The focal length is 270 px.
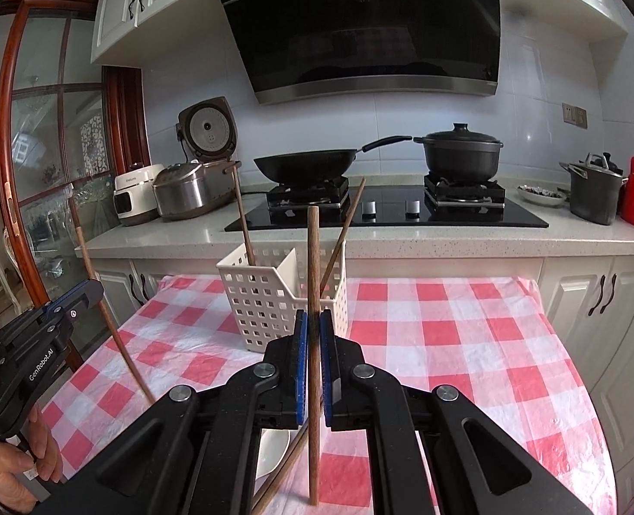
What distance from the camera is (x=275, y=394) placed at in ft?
0.241

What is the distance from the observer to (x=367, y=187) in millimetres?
927

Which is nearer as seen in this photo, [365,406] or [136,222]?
[365,406]

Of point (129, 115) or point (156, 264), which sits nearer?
point (156, 264)

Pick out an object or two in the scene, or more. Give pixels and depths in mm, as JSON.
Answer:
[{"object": "lidded pot", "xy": [460, 154], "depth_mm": 567}, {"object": "cream perforated basket", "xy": [263, 305], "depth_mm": 326}, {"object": "white spoon", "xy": [274, 448], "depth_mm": 224}, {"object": "wok", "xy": [307, 165], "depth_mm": 660}, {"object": "red-and-white checked cloth", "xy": [462, 336], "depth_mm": 347}, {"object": "black hob", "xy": [397, 219], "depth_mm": 560}]

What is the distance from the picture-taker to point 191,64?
92.2cm

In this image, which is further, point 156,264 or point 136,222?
point 136,222

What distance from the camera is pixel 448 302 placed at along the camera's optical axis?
1.412 ft

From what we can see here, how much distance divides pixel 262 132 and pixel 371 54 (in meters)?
0.552

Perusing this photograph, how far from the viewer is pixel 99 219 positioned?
114.9 centimetres

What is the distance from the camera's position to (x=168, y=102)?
103.0cm

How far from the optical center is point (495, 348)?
0.308 metres

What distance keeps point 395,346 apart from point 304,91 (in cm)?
88.5

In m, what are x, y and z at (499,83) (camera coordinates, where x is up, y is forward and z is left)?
(0.695, 0.711, -0.741)

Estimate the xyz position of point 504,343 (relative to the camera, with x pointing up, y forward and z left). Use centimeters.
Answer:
(-12.9, 31.0, -27.9)

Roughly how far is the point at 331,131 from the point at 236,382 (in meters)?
1.047

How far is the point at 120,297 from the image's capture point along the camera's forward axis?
31.89 inches

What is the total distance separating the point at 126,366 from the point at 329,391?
0.445 m
